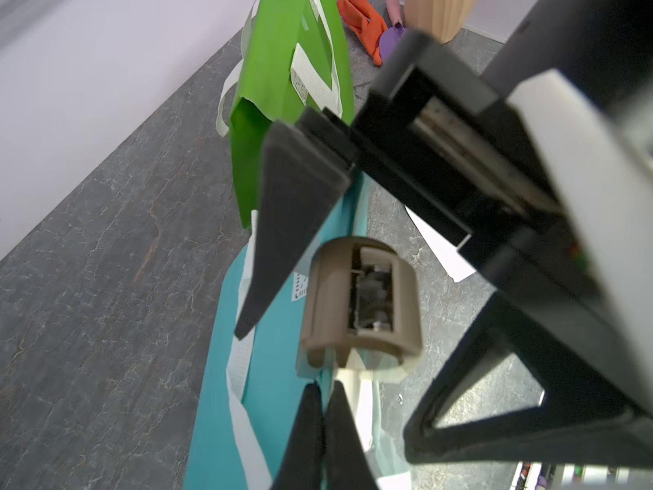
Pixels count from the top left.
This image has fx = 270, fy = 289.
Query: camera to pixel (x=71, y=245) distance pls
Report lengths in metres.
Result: 0.398 m
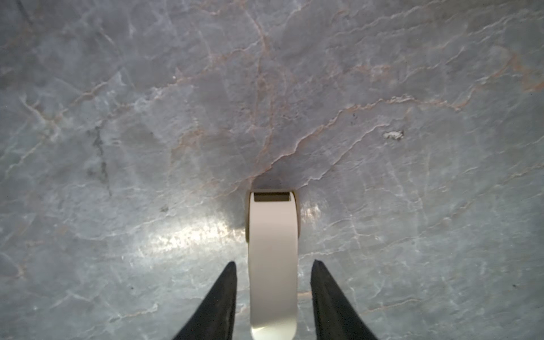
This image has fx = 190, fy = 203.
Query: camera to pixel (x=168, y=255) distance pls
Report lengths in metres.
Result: 0.120 m
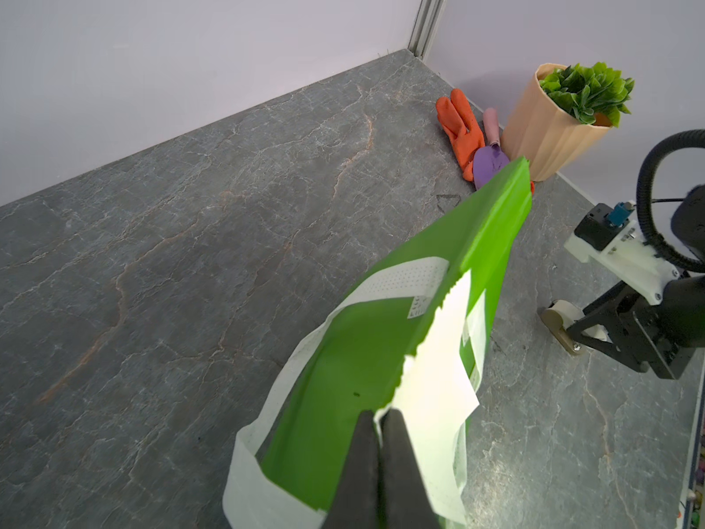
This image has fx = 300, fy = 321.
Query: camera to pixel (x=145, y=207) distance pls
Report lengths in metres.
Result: 0.351 m
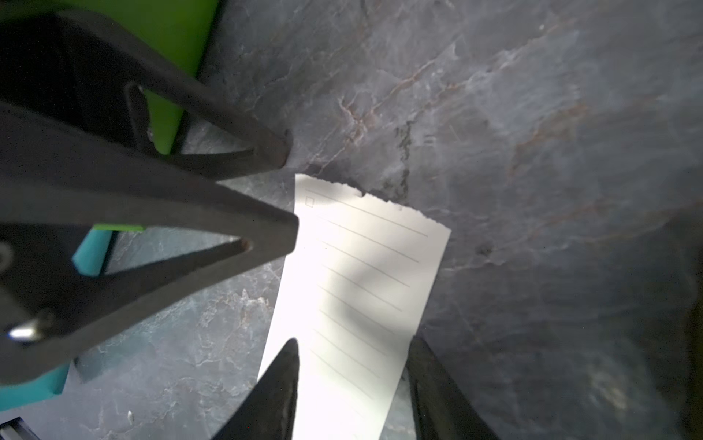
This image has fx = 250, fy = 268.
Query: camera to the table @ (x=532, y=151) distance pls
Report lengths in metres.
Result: 0.080 m
